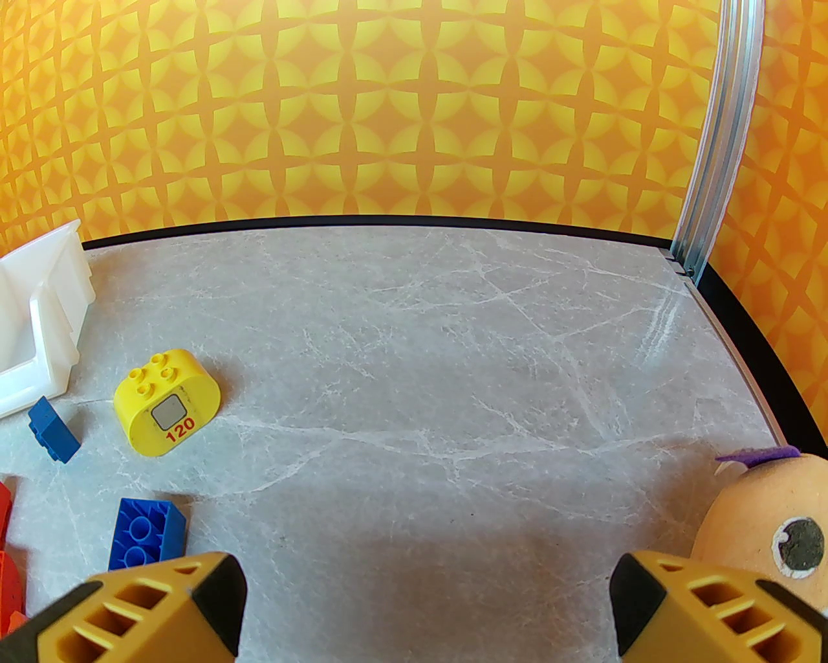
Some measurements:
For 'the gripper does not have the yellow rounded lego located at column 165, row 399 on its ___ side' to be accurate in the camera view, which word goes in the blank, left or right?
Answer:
right
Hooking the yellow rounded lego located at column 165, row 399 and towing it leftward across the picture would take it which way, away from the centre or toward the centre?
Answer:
away from the centre
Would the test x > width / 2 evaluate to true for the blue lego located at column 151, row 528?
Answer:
no
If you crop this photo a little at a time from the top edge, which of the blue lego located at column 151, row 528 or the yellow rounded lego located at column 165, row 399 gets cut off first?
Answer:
the yellow rounded lego
